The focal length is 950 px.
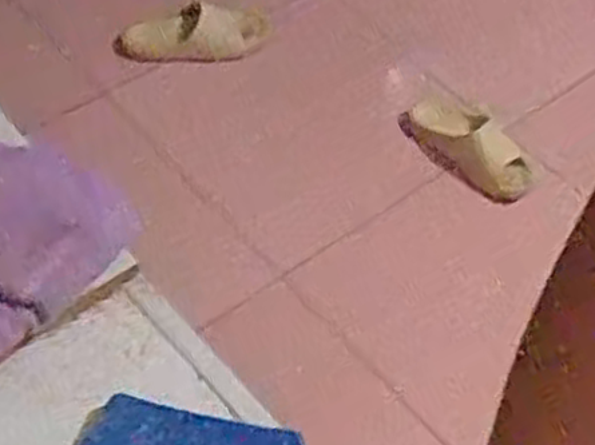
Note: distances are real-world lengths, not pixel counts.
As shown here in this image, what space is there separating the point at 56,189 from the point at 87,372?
13.1cm

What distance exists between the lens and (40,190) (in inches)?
26.24

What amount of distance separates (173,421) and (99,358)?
81 millimetres

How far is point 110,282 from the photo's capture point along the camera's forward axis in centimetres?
68.9

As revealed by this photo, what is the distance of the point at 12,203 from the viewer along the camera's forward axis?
650 mm

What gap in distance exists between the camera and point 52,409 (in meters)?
0.655

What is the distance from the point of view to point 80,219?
2.190 feet

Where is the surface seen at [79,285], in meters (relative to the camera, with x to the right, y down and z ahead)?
(-0.154, 0.045, 0.674)

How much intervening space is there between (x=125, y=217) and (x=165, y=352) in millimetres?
101

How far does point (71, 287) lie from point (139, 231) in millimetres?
63

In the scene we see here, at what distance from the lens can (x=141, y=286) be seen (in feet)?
2.312

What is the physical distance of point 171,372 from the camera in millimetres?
672

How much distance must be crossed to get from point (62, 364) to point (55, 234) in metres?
0.091

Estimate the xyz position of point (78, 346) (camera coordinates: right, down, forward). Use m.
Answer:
(-0.155, 0.088, 0.669)

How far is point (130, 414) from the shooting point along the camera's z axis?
625mm

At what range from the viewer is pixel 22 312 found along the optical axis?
2.144 feet

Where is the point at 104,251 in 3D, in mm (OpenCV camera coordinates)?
(-137, 21, 676)

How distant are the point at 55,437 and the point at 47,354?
0.058m
